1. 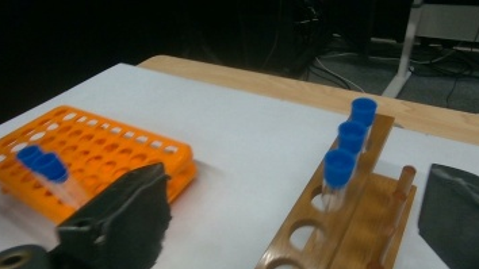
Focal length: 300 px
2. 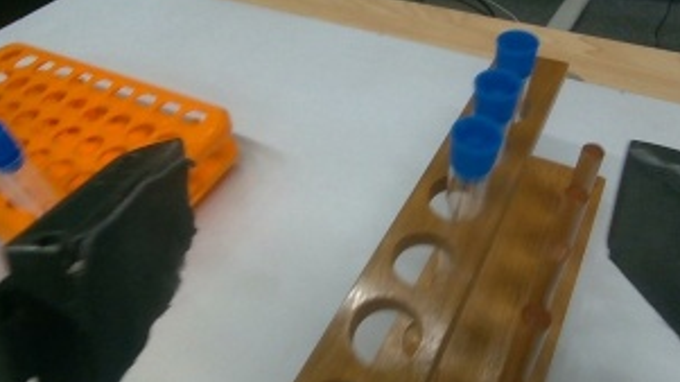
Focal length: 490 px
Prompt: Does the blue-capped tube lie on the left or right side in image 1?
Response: right

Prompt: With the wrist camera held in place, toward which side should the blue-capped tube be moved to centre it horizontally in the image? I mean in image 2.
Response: left

